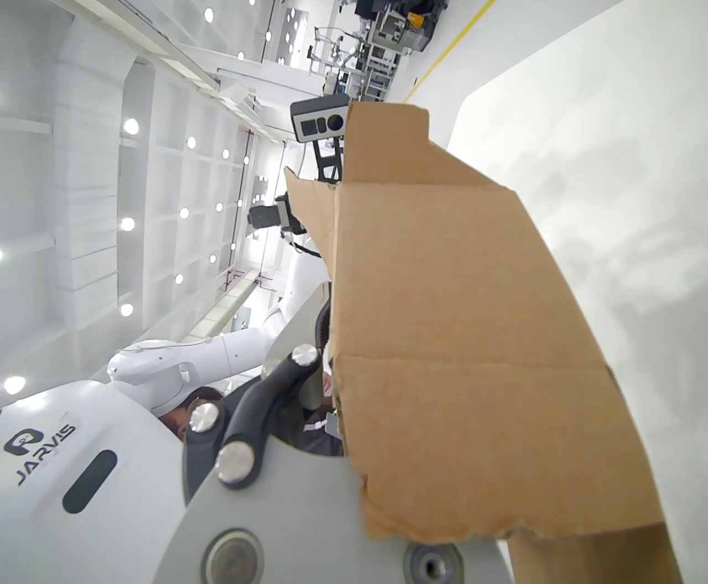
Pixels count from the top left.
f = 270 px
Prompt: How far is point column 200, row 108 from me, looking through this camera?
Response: around 5.33 m

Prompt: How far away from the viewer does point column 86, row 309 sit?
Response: around 4.07 m

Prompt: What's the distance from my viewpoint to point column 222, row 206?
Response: around 6.83 m

